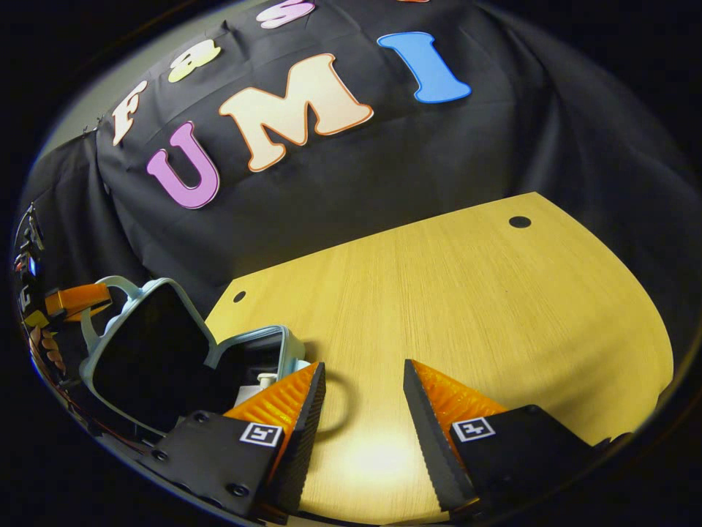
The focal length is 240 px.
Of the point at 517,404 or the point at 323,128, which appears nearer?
the point at 517,404

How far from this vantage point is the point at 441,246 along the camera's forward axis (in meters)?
0.520

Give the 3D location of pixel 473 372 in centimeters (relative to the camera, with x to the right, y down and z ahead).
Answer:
(16.5, 16.8, 25.6)

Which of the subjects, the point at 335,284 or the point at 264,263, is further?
the point at 264,263

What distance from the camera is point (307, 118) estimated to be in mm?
538

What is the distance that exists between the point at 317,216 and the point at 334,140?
27.9 centimetres

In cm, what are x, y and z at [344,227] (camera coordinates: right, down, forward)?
(-2.3, -13.3, 75.1)

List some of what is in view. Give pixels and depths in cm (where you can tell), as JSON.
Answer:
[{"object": "yellow wooden table", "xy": [478, 293], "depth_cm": 36.3}, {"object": "white skin care product", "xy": [267, 379]}, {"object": "pale blue suitcase", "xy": [112, 322]}]

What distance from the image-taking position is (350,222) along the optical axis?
2.418 ft

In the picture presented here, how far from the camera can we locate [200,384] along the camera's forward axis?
0.325 m

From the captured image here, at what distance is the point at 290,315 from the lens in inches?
21.47

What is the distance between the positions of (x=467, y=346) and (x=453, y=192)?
528 mm

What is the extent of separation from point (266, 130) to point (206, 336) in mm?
645

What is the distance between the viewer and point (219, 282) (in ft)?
3.214

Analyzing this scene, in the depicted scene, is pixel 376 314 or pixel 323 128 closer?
pixel 376 314

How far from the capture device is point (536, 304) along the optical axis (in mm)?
283

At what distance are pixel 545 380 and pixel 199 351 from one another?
23.34 inches

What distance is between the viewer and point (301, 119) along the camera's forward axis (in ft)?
1.773
